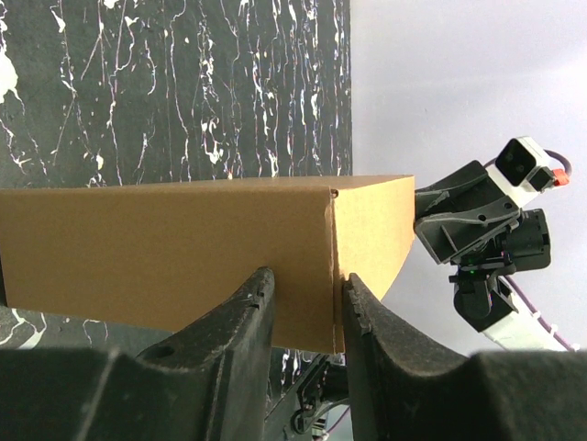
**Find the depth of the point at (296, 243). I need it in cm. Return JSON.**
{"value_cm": 14.4}

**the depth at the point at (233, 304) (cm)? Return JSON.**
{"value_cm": 10.3}

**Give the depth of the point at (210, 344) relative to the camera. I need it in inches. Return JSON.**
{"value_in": 3.0}

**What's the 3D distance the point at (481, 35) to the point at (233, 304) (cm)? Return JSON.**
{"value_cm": 88.9}

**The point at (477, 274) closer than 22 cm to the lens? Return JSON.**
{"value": false}

